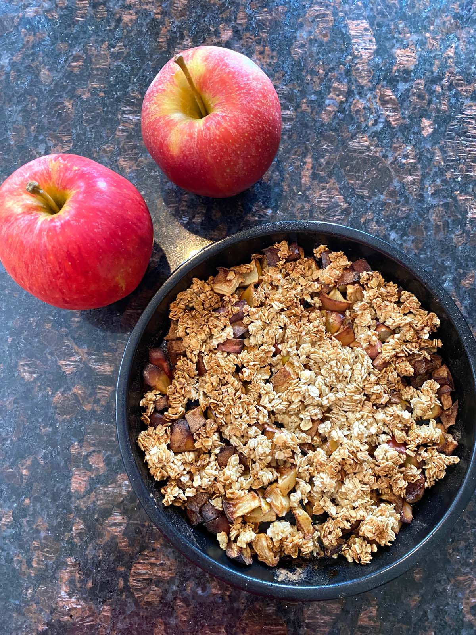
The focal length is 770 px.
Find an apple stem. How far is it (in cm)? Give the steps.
Location: (191, 84)
Opposite edges: (177, 55), (206, 116)
Size in pixels = sqrt((206 - 177)^2 + (116 - 55)^2) = 68 px
Real size: about 3.2 cm
Distance = focal length * real size / size in pixels = 770 * 3.2 / 68 = 36.2 cm
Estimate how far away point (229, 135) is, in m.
0.367
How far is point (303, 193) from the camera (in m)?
0.430
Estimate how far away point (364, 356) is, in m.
0.387
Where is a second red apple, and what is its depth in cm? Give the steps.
Location: (211, 121)
Opposite edges: (196, 47), (229, 195)
Size in pixels = sqrt((229 - 196)^2 + (195 - 47)^2) = 152 px
Real size: about 7.4 cm
Distance = focal length * real size / size in pixels = 770 * 7.4 / 152 = 37.5 cm
